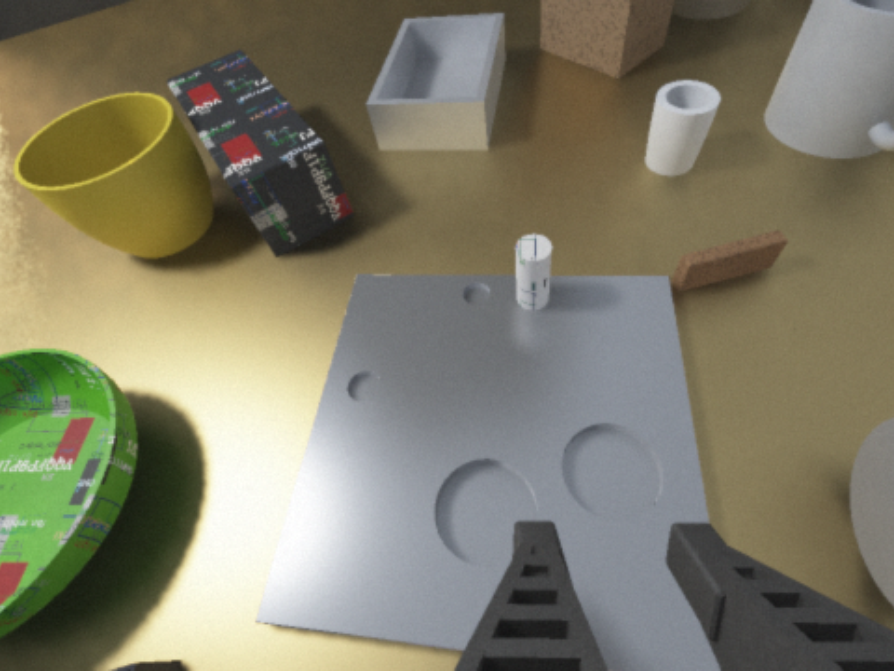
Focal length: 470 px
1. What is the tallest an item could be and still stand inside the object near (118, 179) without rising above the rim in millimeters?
68
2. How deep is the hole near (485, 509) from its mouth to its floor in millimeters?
7
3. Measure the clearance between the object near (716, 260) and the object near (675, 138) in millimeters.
76
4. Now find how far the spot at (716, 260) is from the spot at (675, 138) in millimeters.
89
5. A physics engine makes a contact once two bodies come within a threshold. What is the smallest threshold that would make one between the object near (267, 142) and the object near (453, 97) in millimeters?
47
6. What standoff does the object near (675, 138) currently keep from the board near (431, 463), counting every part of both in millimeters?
90
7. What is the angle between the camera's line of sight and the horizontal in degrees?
56
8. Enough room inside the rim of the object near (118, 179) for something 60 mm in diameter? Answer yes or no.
yes
